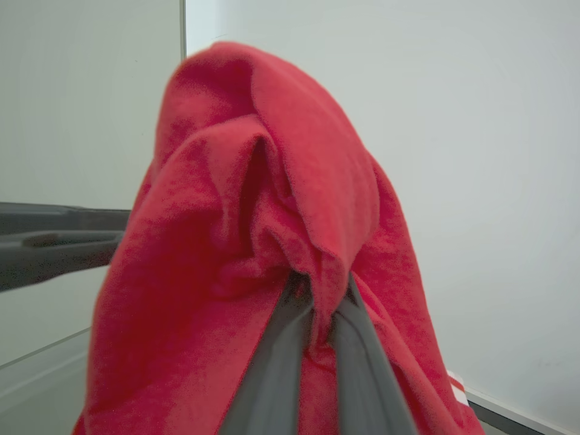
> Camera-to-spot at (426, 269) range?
~25.1 inches
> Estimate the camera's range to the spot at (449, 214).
~23.1 inches
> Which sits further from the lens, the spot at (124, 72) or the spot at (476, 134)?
the spot at (124, 72)
